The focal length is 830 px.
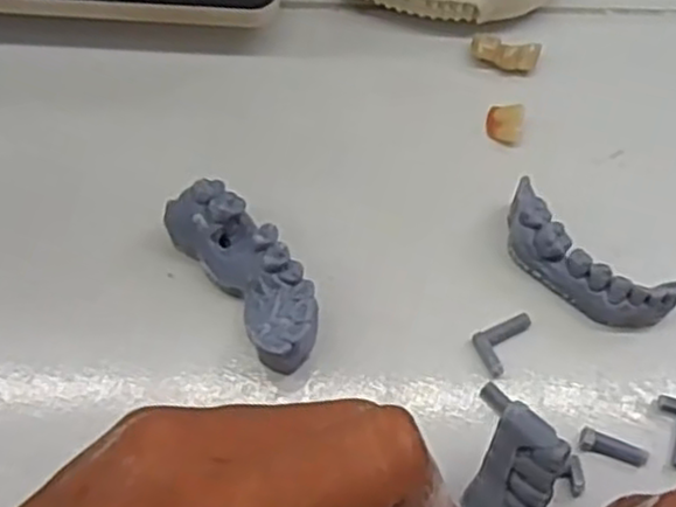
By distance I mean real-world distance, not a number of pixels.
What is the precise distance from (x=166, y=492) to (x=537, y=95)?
20.8 centimetres

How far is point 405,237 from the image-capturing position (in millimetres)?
298

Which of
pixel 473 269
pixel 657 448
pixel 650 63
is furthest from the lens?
pixel 650 63

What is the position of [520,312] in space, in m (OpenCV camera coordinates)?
(0.062, 0.020, 0.281)

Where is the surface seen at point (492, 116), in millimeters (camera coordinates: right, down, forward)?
(58, -52, 312)

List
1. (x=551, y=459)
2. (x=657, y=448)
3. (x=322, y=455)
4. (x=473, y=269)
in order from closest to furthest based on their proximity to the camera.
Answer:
(x=322, y=455)
(x=551, y=459)
(x=657, y=448)
(x=473, y=269)

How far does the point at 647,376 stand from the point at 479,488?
0.239 ft

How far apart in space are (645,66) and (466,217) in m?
0.099

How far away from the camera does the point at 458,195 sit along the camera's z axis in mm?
305

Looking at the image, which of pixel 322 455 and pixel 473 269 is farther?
pixel 473 269

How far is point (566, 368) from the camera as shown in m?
0.276

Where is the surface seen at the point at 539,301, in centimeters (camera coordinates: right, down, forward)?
(6.9, 1.7, 28.4)

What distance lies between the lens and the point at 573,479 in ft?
0.845

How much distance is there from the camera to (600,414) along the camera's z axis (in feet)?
0.886

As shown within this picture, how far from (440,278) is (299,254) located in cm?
5.0

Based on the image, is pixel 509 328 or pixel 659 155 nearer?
pixel 509 328

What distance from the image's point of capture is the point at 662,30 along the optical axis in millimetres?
330

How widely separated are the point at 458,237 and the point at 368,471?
12.9 cm

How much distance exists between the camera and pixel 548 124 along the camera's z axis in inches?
12.39

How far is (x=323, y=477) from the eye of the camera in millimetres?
186

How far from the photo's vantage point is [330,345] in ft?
0.926

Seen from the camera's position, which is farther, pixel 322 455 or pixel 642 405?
pixel 642 405

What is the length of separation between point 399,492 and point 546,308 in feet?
0.384
